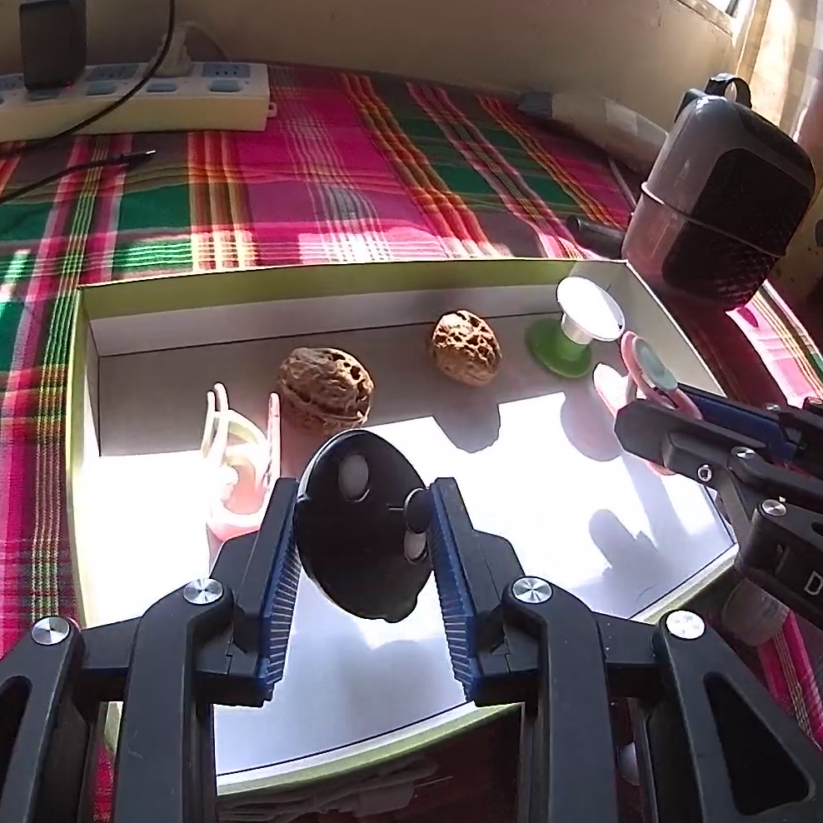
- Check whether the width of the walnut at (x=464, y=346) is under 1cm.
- nope
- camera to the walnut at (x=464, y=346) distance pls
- 18.2cm
